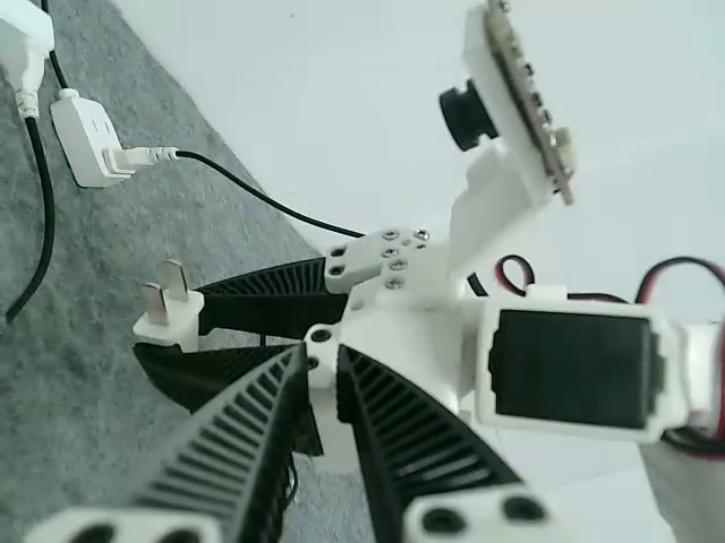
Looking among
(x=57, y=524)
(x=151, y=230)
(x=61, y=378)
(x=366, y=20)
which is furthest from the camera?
(x=366, y=20)

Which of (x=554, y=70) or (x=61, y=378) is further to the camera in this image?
(x=554, y=70)

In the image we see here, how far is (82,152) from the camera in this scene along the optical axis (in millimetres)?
230

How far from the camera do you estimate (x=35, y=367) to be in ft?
0.613

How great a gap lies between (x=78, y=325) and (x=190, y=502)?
161 mm

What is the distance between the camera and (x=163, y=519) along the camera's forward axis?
0.236 feet

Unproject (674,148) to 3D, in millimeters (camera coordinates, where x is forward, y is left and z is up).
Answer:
(535, -335, 122)

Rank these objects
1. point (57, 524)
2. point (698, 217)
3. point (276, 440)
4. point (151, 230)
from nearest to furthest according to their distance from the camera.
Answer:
1. point (57, 524)
2. point (276, 440)
3. point (151, 230)
4. point (698, 217)

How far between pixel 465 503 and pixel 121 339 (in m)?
0.201

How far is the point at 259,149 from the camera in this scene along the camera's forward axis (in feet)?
1.638

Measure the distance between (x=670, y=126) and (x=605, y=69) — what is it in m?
0.103

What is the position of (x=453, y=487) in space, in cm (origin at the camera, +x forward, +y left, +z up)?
(8.0, -1.6, -3.4)

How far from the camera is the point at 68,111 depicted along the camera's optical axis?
0.228 m

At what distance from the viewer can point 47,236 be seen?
0.670 ft

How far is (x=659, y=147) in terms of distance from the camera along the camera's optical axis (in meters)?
0.534

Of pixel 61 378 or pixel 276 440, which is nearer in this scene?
pixel 276 440

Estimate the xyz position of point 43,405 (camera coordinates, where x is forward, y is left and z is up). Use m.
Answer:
(0.186, 0.111, -0.050)

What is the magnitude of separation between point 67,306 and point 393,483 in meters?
0.175

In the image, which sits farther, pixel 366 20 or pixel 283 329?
pixel 366 20

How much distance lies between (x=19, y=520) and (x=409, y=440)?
151 millimetres

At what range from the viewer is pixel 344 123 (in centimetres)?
48.8

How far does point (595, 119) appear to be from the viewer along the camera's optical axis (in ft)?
1.687

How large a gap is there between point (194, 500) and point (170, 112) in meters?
0.317
